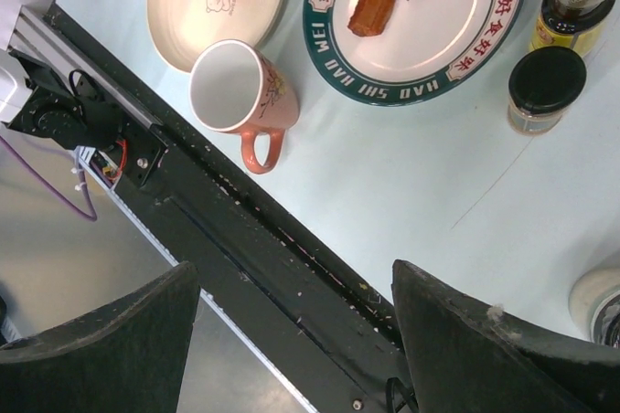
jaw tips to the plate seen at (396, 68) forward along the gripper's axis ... 0.270 m
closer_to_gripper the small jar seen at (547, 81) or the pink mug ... The small jar
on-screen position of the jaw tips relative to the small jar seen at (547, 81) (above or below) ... Below
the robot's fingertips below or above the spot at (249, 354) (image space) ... Above
